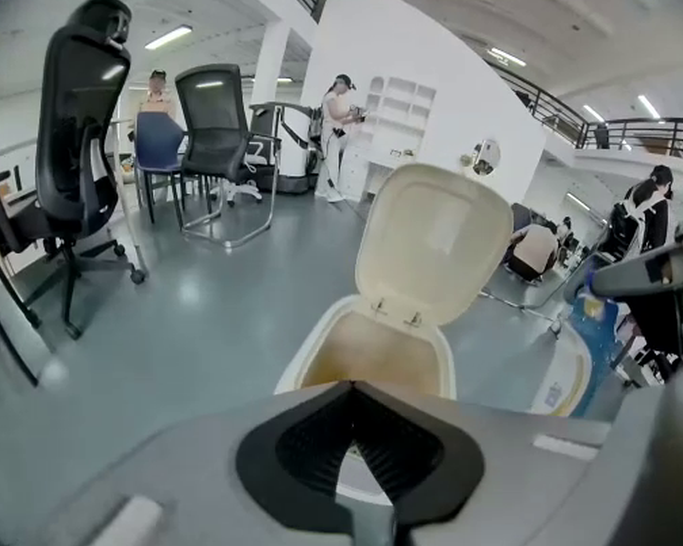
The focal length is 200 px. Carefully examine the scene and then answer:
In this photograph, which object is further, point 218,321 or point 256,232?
point 256,232

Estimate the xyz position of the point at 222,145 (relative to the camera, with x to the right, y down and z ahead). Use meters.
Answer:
(-0.672, -0.724, 0.973)

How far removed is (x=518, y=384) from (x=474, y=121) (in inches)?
136.48

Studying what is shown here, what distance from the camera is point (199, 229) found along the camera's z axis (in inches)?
51.89

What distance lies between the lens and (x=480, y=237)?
0.242 m

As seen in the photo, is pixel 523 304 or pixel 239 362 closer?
pixel 239 362

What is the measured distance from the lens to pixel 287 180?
2356 mm

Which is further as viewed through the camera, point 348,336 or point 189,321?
point 189,321

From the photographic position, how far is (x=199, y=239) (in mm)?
1213

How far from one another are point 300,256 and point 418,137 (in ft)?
9.311

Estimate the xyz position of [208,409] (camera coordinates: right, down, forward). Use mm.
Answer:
(-386, 388, 460)

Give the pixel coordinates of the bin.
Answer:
[384, 348]

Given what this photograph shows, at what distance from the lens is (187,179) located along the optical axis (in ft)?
7.003

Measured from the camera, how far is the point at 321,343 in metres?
0.270

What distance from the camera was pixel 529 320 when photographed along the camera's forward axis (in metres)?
1.214

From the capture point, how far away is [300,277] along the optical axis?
1094 millimetres

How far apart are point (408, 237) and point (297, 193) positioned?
8.733 feet

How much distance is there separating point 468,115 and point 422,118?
714 millimetres
